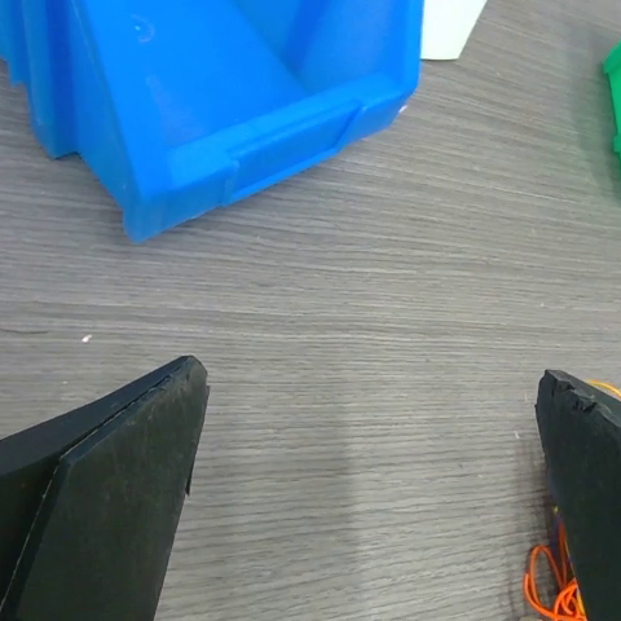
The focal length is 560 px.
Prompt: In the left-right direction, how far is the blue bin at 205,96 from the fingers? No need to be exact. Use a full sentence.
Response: Seen from the wrist camera, the blue bin at 205,96 is offset from the fingertips by 9 cm to the left.

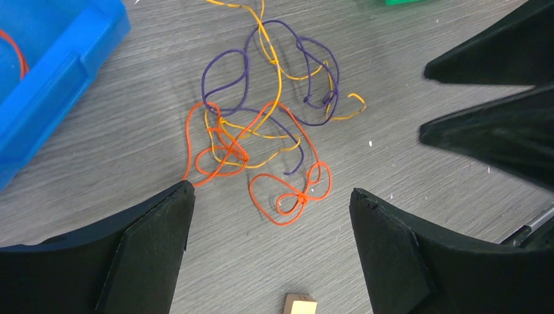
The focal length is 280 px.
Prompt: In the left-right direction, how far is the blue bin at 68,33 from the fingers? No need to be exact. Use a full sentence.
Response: Seen from the wrist camera, the blue bin at 68,33 is offset from the fingertips by 11 cm to the left.

